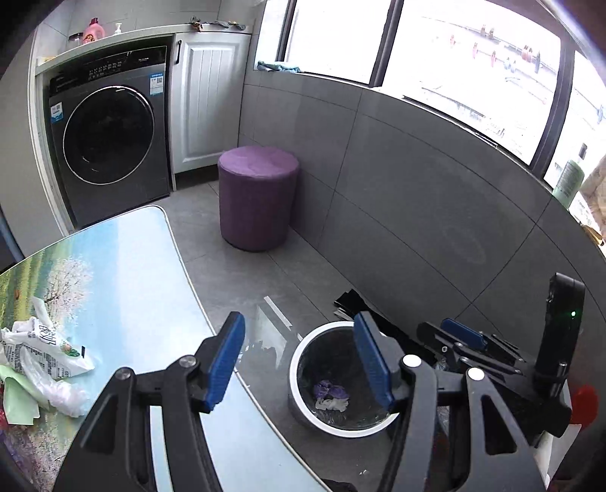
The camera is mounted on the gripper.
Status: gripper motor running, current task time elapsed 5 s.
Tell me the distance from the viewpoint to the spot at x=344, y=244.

87.0 cm.

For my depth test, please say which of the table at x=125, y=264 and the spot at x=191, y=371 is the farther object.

The table at x=125, y=264.

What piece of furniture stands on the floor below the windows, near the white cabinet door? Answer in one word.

Stool

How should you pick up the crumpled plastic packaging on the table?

Pinch a bunched-up part firmly and lift slowly so that it doesn't slip or drag.

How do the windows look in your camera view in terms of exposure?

Very bright and overexposed

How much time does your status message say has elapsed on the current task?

5 seconds

